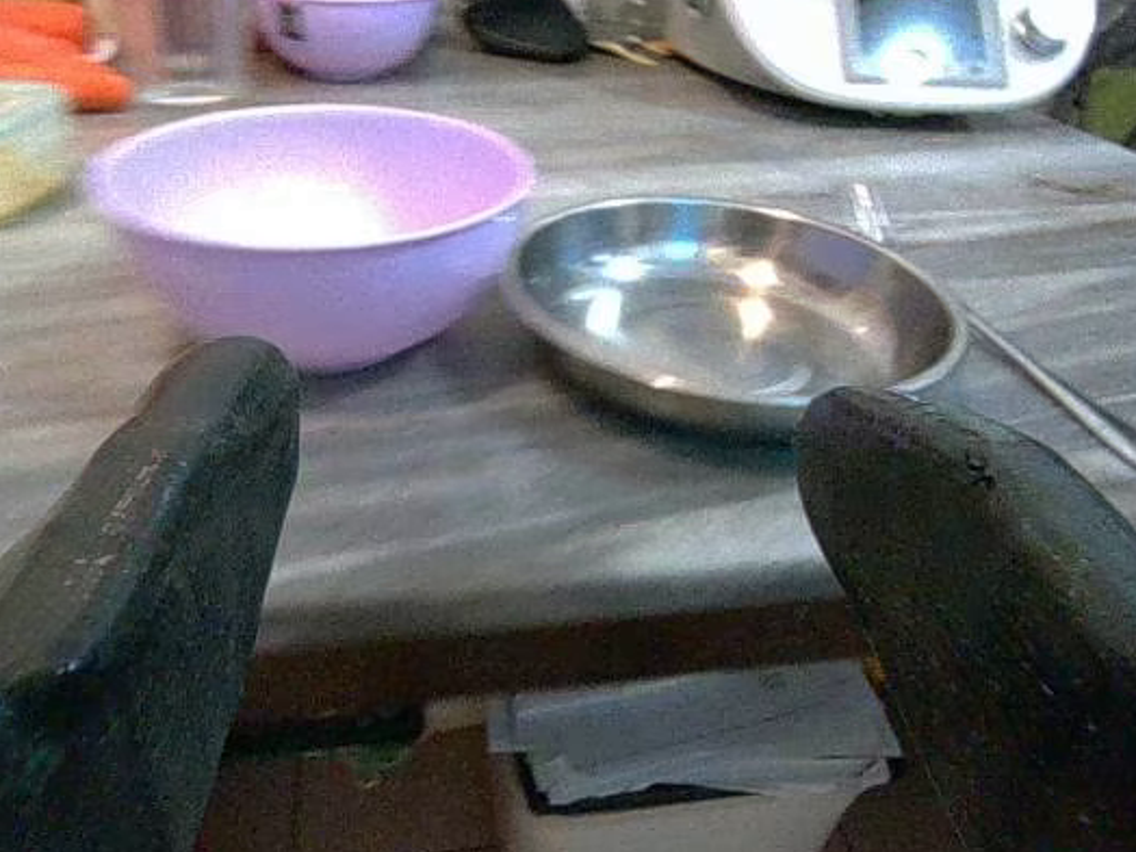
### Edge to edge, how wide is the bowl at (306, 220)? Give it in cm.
roughly 12 centimeters

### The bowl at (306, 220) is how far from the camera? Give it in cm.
Estimated at 34 centimeters.

